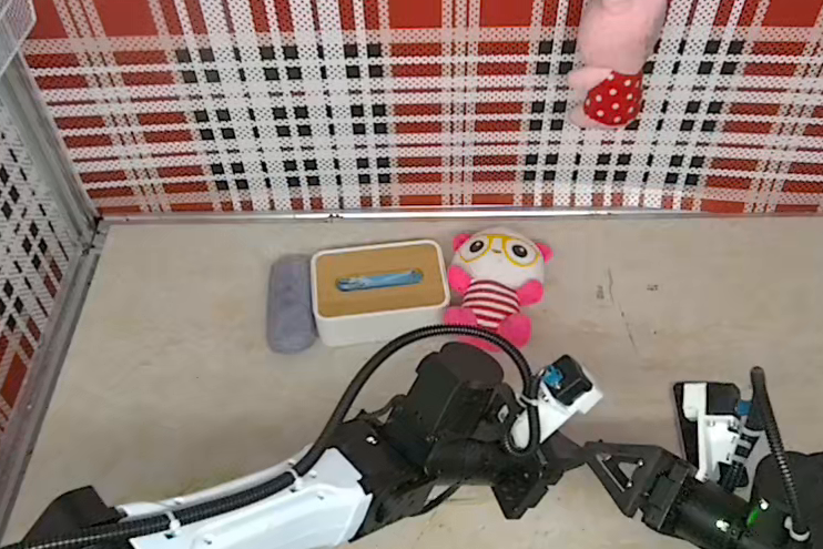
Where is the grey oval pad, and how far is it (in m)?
(292, 327), 1.073 m
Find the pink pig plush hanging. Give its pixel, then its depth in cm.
(608, 89), 99.4 cm
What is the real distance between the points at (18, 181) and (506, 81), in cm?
67.9
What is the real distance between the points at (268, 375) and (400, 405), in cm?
44.8
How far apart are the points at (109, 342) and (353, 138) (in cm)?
44.4
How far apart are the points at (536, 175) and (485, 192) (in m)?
0.08
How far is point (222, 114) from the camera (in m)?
1.14
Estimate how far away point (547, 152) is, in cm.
122.1
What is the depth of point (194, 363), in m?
1.08
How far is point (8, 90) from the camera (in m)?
1.04
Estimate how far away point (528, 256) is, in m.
1.09
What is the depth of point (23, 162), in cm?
111.5
